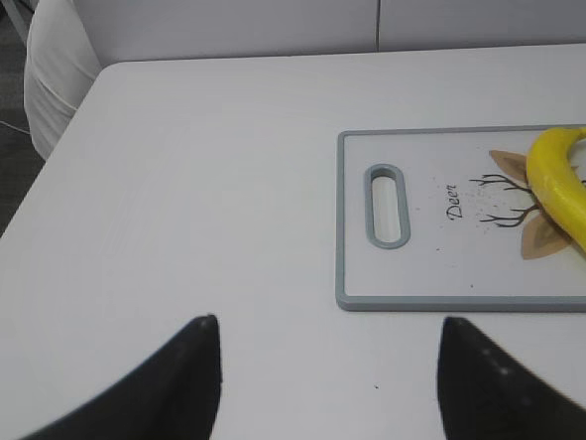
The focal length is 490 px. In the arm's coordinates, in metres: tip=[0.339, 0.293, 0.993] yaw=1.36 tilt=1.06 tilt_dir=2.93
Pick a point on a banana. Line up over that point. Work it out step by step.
Banana: pixel (569, 199)
Spot straight below the gripper: below the picture
Offset right in the picture ~ 0.208 m
Offset up in the picture ~ 0.235 m
Picture right, in the arm's axes = (cos(yaw), sin(yaw)) = (cos(1.36), sin(1.36)) = (0.209, 0.978)
Picture up, in the arm's axes = (-sin(yaw), cos(yaw)) = (-0.978, 0.209)
Move = offset right * picture right + offset up * picture up = 0.208 * (0.209, 0.978) + 0.235 * (-0.978, 0.209) = (-0.186, 0.253) m
New position = tip + move = (0.339, 0.293) + (-0.186, 0.253) = (0.153, 0.546) m
Length of the move = sqrt((-0.186)**2 + 0.253**2) = 0.314 m
Lined up already (within 0.02 m)? 0.314 >= 0.02, so no
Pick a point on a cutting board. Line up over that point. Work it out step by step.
Cutting board: pixel (435, 287)
Spot straight below the gripper: below the picture
Offset right in the picture ~ 0.091 m
Offset up in the picture ~ 0.168 m
Picture right, in the arm's axes = (cos(yaw), sin(yaw)) = (cos(1.36), sin(1.36)) = (0.209, 0.978)
Picture up, in the arm's axes = (-sin(yaw), cos(yaw)) = (-0.978, 0.209)
Move = offset right * picture right + offset up * picture up = 0.091 * (0.209, 0.978) + 0.168 * (-0.978, 0.209) = (-0.145, 0.124) m
New position = tip + move = (0.339, 0.293) + (-0.145, 0.124) = (0.194, 0.417) m
Length of the move = sqrt((-0.145)**2 + 0.124**2) = 0.191 m
Lined up already (within 0.02 m)? 0.191 >= 0.02, so no
